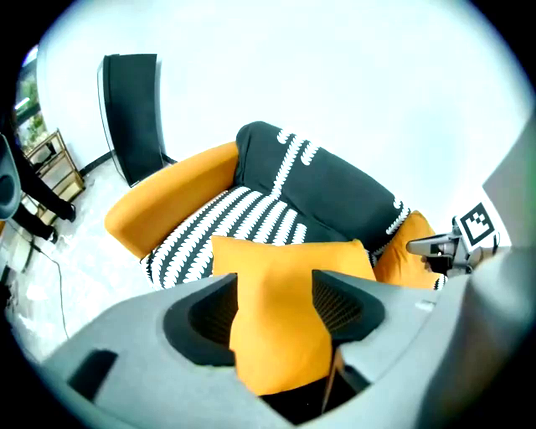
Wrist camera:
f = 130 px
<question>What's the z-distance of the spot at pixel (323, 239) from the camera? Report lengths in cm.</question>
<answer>53.5 centimeters</answer>
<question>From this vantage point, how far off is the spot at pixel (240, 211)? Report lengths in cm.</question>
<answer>49.9 centimeters</answer>
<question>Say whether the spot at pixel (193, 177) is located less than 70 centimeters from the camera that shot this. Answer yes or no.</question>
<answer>yes</answer>
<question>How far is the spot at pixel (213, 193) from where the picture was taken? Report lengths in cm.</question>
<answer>51.5 centimeters</answer>
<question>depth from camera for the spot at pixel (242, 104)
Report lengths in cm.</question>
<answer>49.1 centimeters</answer>
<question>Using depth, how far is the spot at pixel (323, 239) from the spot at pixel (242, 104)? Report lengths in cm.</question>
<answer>73.7 centimeters</answer>
